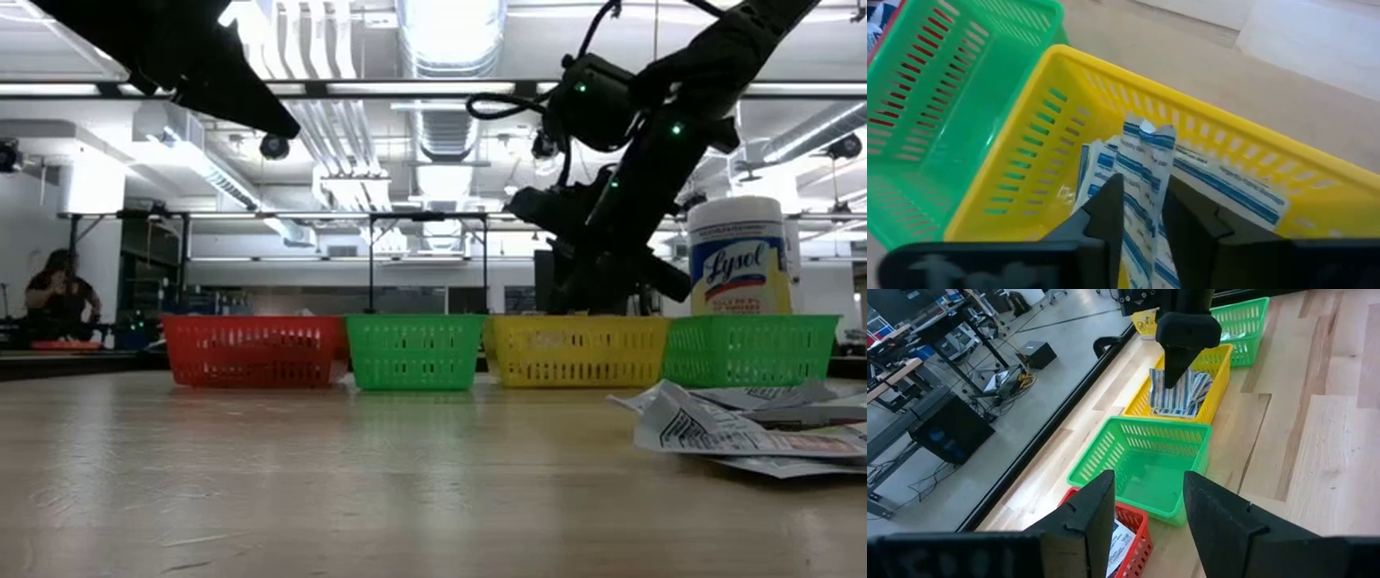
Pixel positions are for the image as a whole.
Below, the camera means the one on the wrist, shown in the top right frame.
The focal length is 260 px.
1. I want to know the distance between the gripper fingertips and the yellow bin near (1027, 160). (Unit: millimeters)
71
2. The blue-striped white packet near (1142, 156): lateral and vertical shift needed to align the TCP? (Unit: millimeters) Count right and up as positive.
-1, 7
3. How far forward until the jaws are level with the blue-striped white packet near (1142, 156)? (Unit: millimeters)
16
